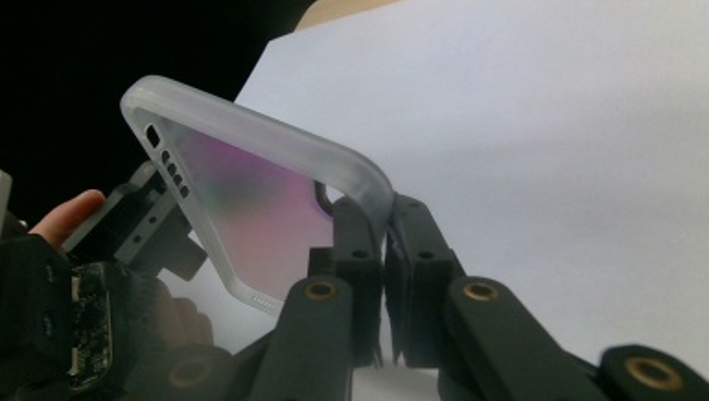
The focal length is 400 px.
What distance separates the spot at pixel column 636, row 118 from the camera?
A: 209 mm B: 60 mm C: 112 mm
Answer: A
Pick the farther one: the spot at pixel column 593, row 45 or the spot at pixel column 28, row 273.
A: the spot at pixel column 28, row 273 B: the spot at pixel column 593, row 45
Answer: B
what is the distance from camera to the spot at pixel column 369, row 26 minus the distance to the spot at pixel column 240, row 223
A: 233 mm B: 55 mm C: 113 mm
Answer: A
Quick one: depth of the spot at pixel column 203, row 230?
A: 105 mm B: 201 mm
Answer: B
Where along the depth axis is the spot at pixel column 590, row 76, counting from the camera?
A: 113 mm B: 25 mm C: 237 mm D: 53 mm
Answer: C
